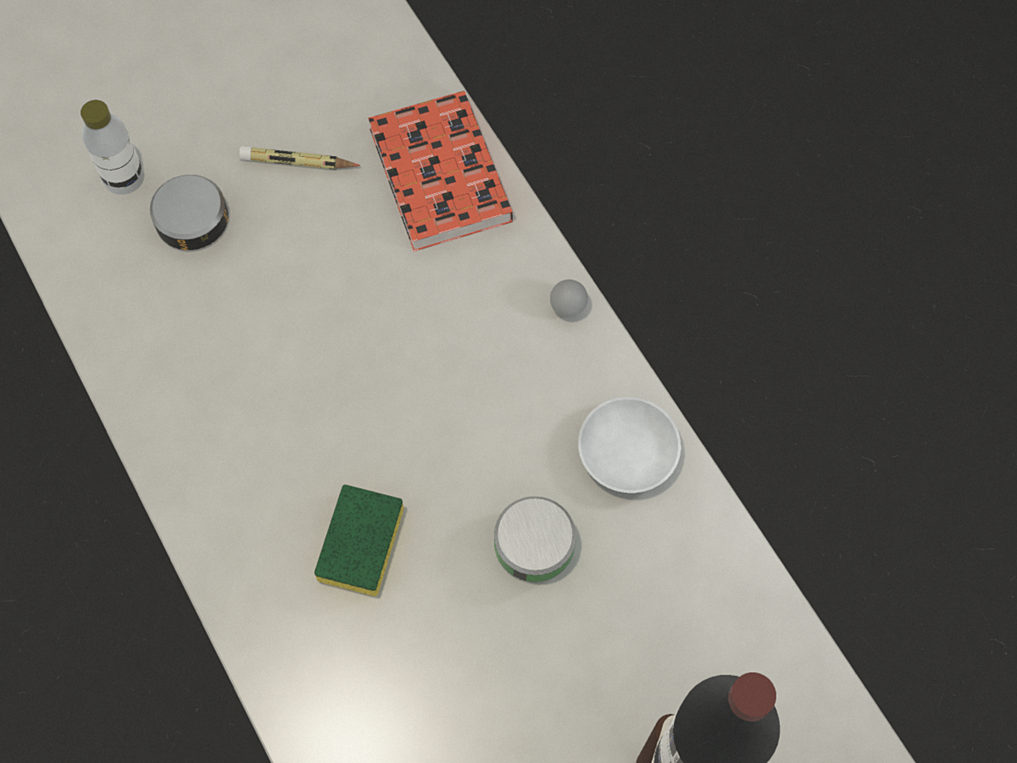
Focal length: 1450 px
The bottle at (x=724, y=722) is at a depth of 1.02 metres.
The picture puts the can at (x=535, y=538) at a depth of 1.50 metres.
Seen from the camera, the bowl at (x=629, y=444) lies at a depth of 1.57 metres.
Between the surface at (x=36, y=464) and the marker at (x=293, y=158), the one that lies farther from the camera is the surface at (x=36, y=464).
